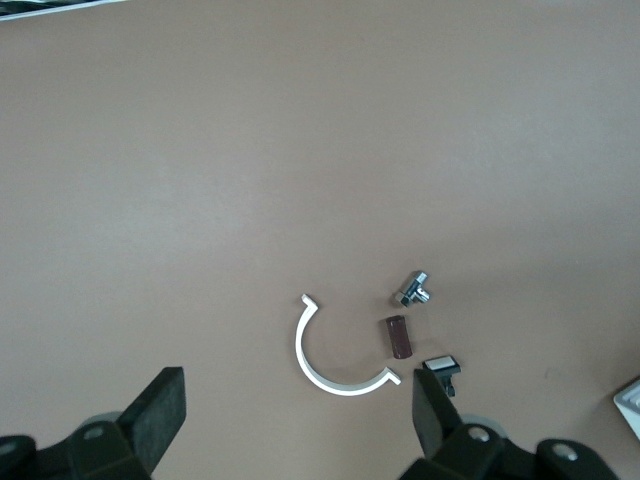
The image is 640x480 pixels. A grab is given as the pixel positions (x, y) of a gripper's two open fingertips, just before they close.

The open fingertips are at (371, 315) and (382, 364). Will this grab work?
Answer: No

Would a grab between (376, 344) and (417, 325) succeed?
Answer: Yes

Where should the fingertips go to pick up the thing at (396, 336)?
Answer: [[382, 339], [412, 332]]

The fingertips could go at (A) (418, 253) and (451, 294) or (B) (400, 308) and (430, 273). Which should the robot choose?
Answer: B

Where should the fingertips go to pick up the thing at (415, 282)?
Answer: [[402, 279], [429, 303]]

